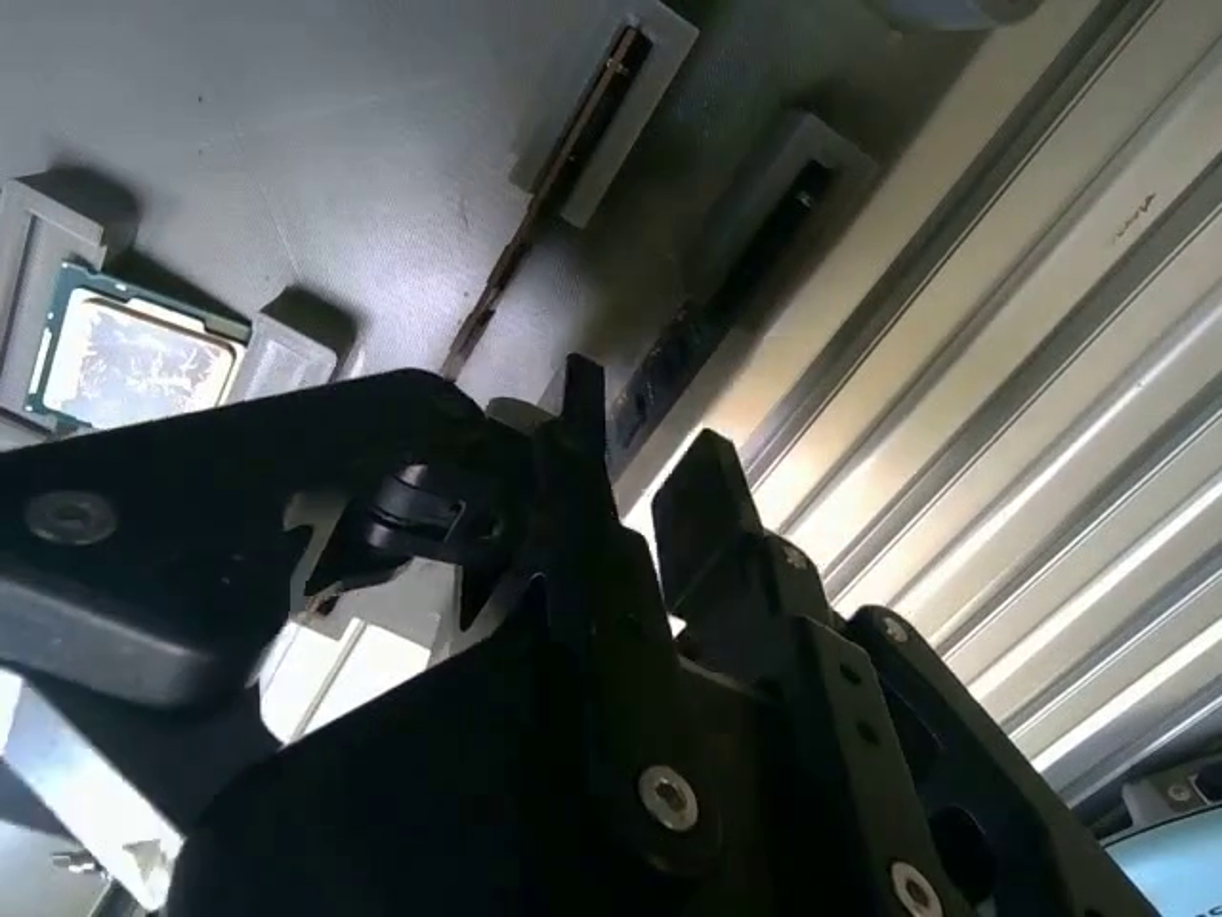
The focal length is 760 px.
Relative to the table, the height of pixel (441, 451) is 63 mm.
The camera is 153 mm above the table.
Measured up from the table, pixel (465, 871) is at 116 mm.
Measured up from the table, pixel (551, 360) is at 0 mm.
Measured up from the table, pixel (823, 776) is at 102 mm.
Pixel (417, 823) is 113 mm above the table.
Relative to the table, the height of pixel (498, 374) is 0 mm.
